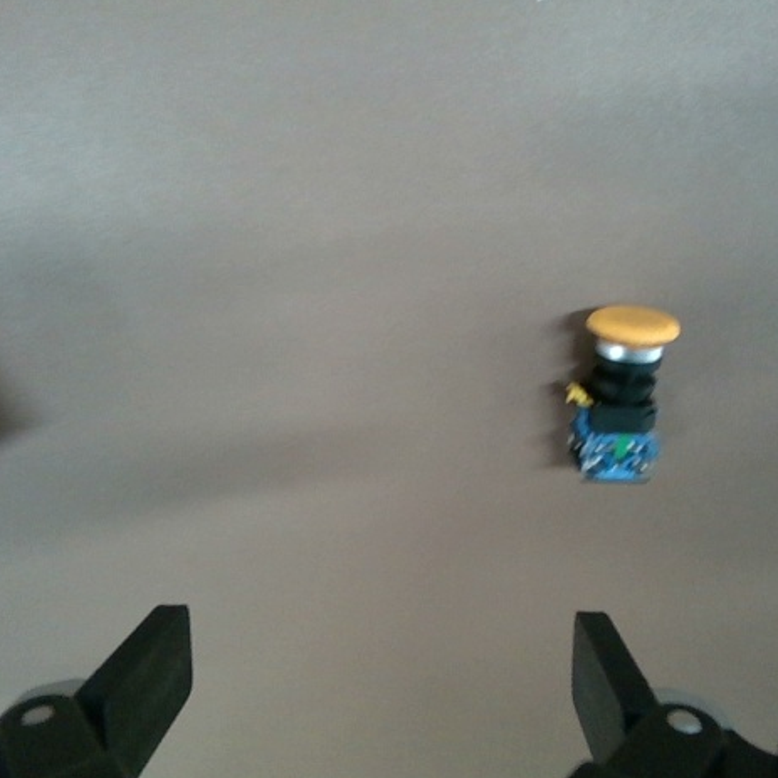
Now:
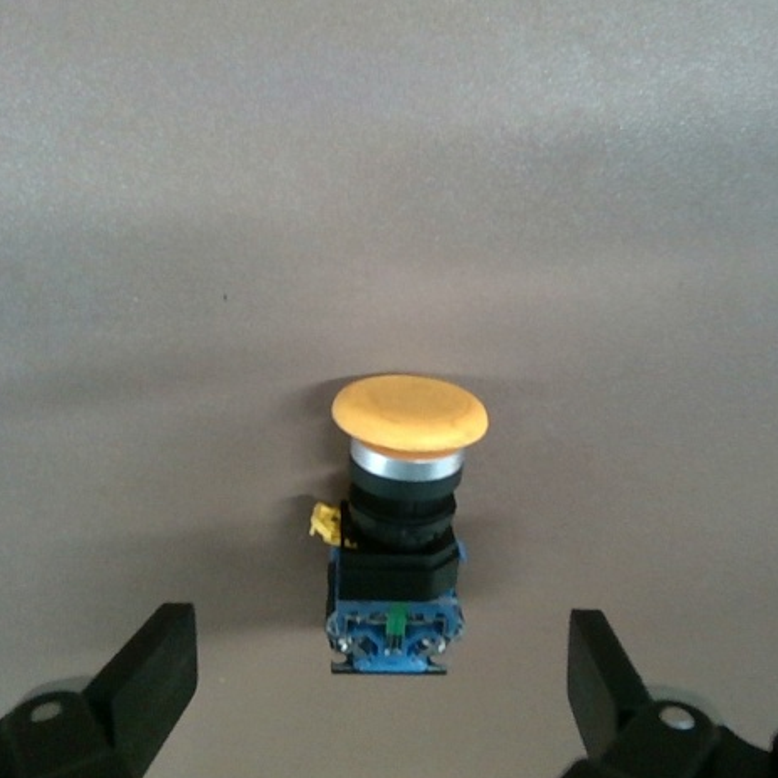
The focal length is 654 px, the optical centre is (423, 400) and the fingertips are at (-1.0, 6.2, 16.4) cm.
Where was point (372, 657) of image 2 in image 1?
[605, 471]
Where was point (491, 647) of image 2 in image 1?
[674, 469]
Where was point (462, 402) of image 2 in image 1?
[664, 319]
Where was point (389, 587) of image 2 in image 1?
[617, 427]
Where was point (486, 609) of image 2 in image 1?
[671, 446]
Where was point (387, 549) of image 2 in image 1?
[616, 404]
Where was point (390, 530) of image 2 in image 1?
[619, 392]
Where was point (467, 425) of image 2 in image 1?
[667, 331]
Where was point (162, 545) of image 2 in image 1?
[462, 416]
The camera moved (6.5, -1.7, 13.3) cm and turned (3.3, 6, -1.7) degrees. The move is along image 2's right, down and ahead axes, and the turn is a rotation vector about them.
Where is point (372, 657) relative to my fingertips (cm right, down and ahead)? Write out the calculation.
Same point in image 1: (605, 471)
Lens distortion: small
With the camera's turn undone = (605, 471) rotated by (-3.3, -6, 1.7) degrees = (532, 512)
Parallax in x = 532 - 372 = 160 px
Pixels from centre = 532 - 423 = 109 px
Depth = (focal length * move right - pixels from centre * move ahead) / parallax = (654 * 6.5 - 109 * 13.3) / 160 = (4251 - 1449.7) / 160 = 2801.3 / 160 = 17.5 cm
Right of the camera = (x - centre x) * depth / focal length = (372 - 423) * 17.5 / 654 = -1.4 cm
Down from the camera = (y - centre y) * depth / focal length = (657 - 400) * 17.5 / 654 = 6.9 cm
Offset = (right, down, depth) - fingertips = (-1.4, 6.9, 17.5) - (-1.0, 6.2, 16.4) = (-0.4, 0.7, 1.1) cm
Between the fingers? maybe
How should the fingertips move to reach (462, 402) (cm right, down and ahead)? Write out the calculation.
Same point in image 1: (664, 319)
Lens distortion: small
With the camera's turn undone = (664, 319) rotated by (-3.3, -6, 1.7) degrees = (589, 365)
Parallax in x = 589 - 462 = 127 px
Pixels from centre = 589 - 423 = 166 px
Depth = (focal length * move right - pixels from centre * move ahead) / parallax = (654 * 6.5 - 166 * 13.3) / 127 = (4251 - 2207.8) / 127 = 2043.2 / 127 = 16.1 cm
Right of the camera = (x - centre x) * depth / focal length = (462 - 423) * 16.1 / 654 = 1.0 cm
Down from the camera = (y - centre y) * depth / focal length = (402 - 400) * 16.1 / 654 = 0.0 cm
Offset = (right, down, depth) - fingertips = (1.0, 0.0, 16.1) - (-1.0, 6.2, 16.4) = (2.0, -6.2, -0.3) cm
Between the fingers? no
